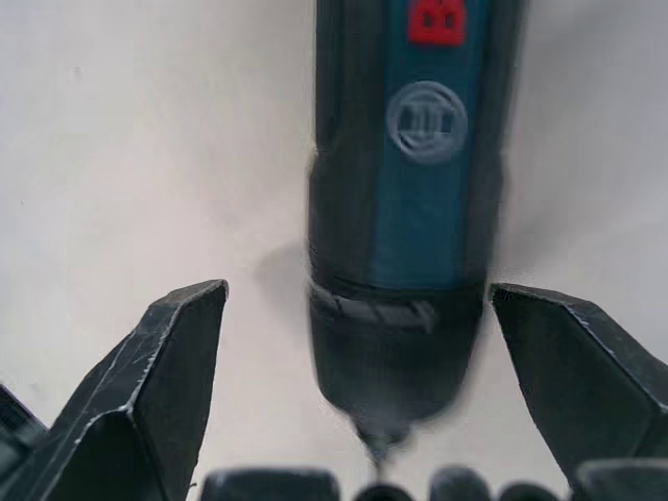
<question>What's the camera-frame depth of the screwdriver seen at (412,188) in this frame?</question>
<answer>0.074 m from the camera.</answer>
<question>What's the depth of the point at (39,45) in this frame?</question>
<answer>0.100 m from the camera.</answer>
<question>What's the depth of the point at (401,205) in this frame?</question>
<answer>0.075 m from the camera.</answer>
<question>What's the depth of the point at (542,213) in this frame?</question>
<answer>0.088 m from the camera.</answer>
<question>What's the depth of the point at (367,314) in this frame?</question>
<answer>0.084 m from the camera.</answer>
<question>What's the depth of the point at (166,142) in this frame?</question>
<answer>0.102 m from the camera.</answer>
